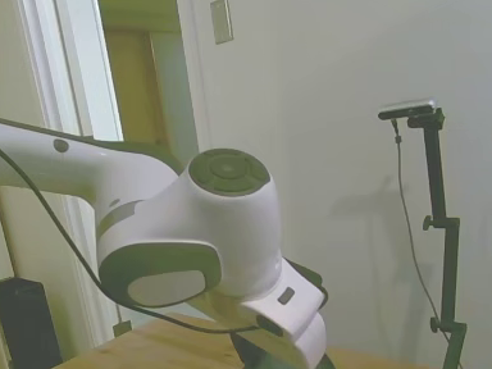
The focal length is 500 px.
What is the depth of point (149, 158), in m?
0.507
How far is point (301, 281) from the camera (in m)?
0.535
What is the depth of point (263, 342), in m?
0.590
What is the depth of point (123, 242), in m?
0.433
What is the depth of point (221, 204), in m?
0.419
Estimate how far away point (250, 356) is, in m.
0.662
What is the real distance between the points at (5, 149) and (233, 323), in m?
0.310
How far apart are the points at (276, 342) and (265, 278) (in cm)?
10.2
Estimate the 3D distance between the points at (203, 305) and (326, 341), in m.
0.159
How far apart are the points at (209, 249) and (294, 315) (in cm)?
12.5
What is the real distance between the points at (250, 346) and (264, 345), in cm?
5.1
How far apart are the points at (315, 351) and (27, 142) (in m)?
0.356
